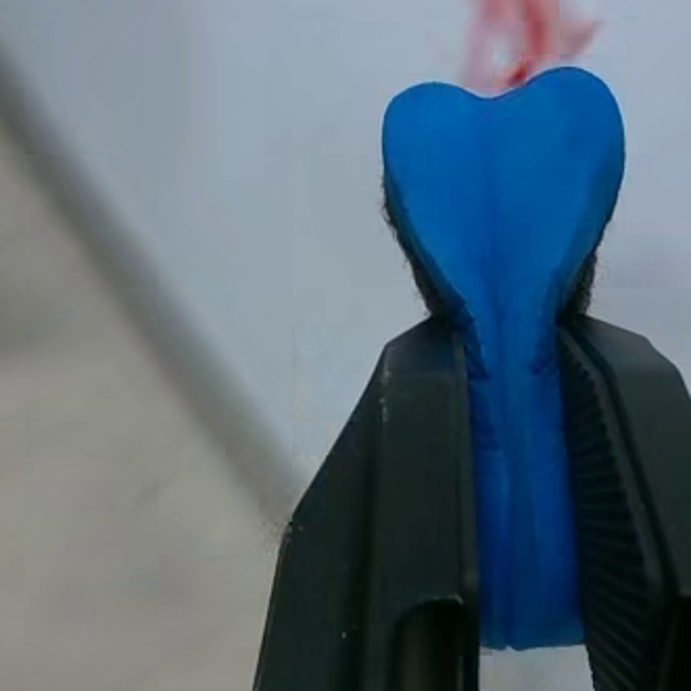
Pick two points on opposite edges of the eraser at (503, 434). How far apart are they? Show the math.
True size ≈ 6.6 cm
Edge pixels: (503, 94), (503, 646)
Size in the image = 646 - 94 = 552 px
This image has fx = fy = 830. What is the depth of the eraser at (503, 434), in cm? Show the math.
Depth = focal length * true size / size in the image = 830 * 6.6 / 552 = 9.9 cm
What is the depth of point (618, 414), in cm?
7.2
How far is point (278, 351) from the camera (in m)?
0.194
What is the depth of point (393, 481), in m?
0.067
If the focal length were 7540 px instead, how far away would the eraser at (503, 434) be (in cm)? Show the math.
Depth = focal length * true size / size in the image = 7540 * 6.6 / 552 = 90.2 cm
